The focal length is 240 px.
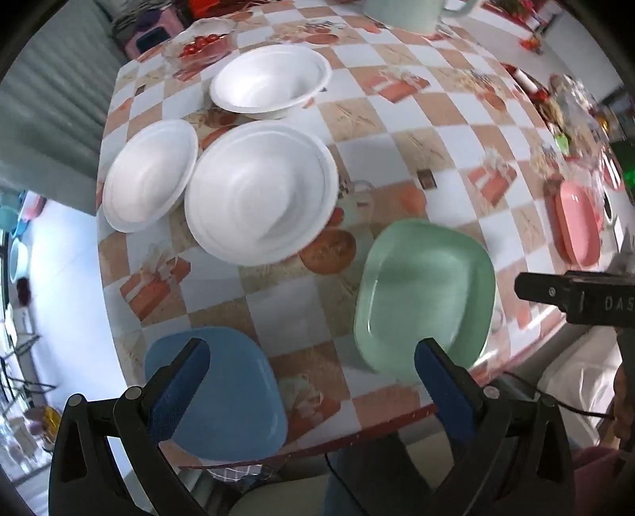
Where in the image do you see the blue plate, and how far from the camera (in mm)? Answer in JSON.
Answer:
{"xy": [222, 393], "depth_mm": 200}

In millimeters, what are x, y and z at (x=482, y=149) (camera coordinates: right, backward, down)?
(222, -232, -158)

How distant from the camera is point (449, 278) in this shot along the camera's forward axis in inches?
8.67

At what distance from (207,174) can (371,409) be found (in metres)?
0.275

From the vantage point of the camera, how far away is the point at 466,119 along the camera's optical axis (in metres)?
0.236

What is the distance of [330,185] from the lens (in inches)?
7.13

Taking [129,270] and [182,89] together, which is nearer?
[129,270]

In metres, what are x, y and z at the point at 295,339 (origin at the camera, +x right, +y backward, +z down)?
(-0.015, -0.219, 0.064)

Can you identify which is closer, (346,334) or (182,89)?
(346,334)

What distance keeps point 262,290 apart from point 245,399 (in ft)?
0.349

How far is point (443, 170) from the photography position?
230 mm

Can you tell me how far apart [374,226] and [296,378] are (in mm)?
163

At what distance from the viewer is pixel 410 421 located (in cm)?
20.8

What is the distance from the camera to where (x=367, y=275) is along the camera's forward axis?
21.1 cm

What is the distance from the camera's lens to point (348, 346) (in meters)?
0.218

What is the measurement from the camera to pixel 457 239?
0.202m

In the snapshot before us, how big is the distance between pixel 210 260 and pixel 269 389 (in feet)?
0.442

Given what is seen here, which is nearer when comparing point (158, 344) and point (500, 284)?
point (158, 344)
